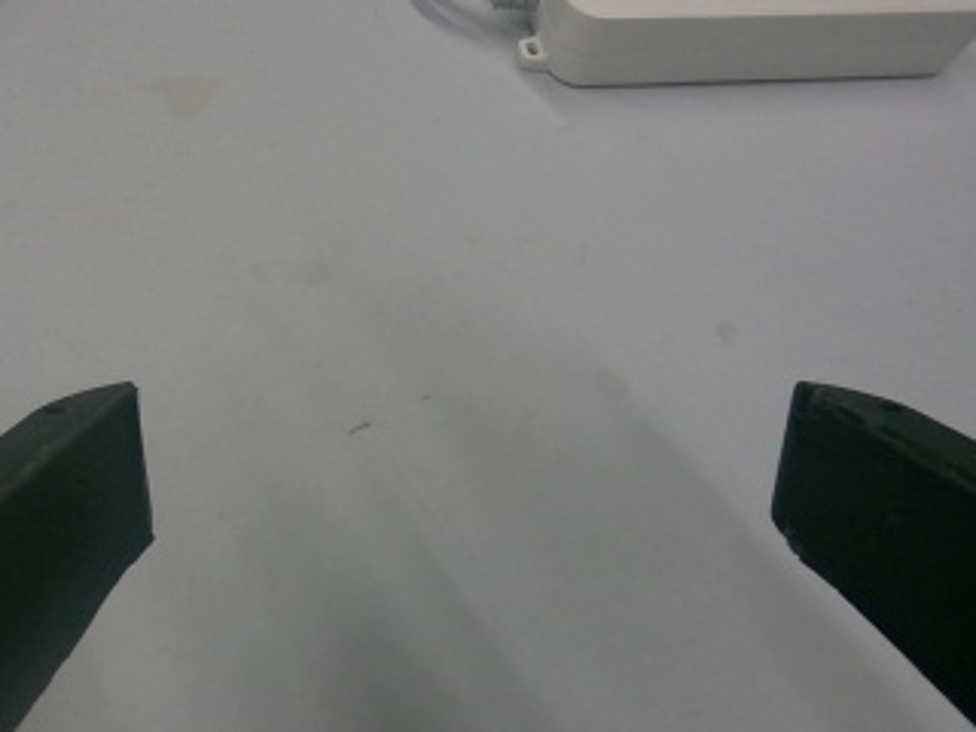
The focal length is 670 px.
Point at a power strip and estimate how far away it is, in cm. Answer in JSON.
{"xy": [602, 41], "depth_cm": 22.4}
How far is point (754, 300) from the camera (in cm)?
20.1
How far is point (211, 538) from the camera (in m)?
0.16
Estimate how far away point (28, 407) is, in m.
0.17
